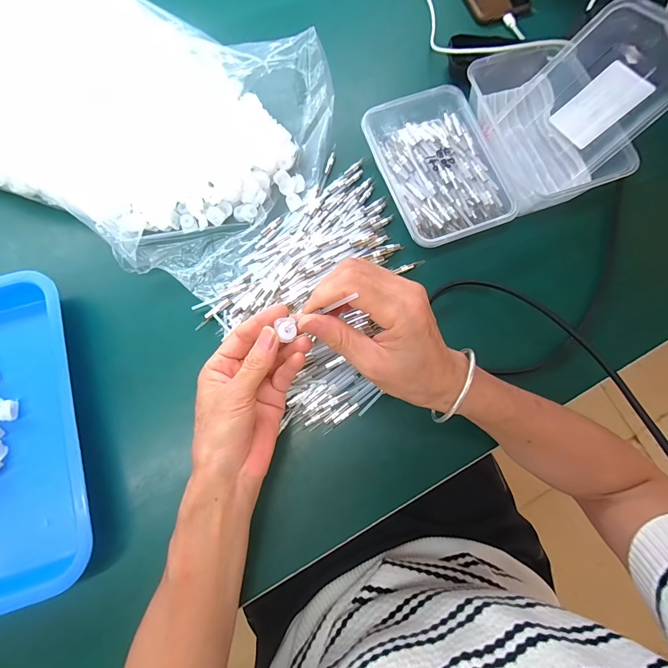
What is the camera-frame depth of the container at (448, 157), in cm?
37.4
